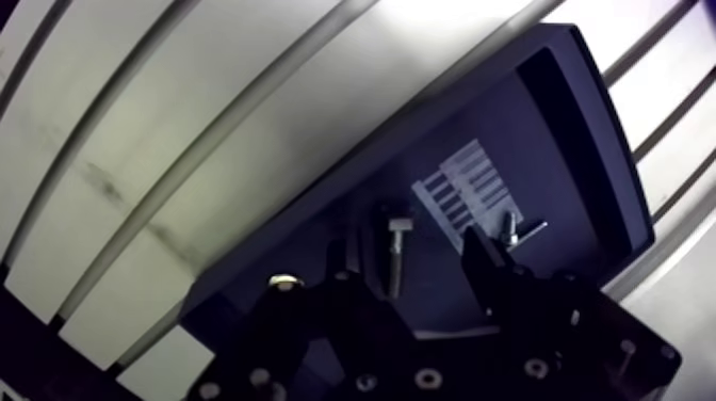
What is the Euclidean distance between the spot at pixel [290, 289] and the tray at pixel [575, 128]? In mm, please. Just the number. 134
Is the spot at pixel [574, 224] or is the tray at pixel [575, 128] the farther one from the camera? spot at pixel [574, 224]
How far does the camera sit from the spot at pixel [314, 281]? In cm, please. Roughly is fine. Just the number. 19
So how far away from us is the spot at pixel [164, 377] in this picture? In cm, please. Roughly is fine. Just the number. 23
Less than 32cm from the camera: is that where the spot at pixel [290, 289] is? Yes
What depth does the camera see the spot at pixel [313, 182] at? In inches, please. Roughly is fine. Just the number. 7
